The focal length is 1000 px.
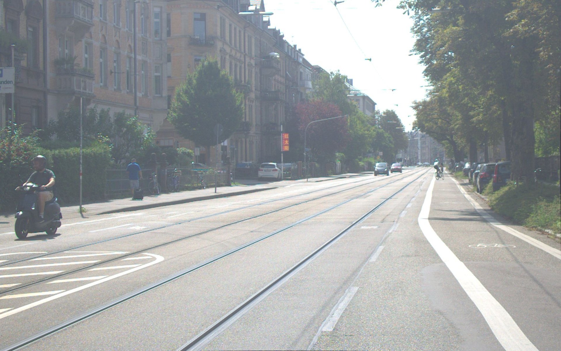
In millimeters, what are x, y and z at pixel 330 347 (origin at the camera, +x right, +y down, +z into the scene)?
(426, 1429, 8191)

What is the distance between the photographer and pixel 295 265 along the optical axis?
14807 mm

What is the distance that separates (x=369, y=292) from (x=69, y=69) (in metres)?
41.2

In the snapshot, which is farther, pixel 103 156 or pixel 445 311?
pixel 103 156

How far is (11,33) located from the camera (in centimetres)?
3810

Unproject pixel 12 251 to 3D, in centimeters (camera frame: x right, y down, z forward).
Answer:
(-455, 136, 1714)

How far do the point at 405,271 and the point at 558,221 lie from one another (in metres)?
8.53

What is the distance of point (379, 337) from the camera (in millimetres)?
8628

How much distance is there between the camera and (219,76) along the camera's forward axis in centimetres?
7253

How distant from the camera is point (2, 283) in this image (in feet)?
42.5

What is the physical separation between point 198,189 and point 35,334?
139 ft

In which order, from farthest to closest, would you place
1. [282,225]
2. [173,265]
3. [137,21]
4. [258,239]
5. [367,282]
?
1. [137,21]
2. [282,225]
3. [258,239]
4. [173,265]
5. [367,282]

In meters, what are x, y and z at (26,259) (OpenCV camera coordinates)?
(-4.04, 1.38, 16.01)

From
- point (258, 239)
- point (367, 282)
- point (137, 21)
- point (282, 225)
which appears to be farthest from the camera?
point (137, 21)

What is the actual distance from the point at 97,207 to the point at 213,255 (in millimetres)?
17378

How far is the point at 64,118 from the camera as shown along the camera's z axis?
5028 cm

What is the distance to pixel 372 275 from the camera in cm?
1329

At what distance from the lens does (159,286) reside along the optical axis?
40.8 ft

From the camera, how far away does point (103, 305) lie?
1083 cm

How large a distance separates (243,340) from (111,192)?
3147 centimetres

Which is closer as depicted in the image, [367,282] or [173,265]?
[367,282]

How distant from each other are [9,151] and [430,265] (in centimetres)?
1816

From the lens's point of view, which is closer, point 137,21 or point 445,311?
point 445,311
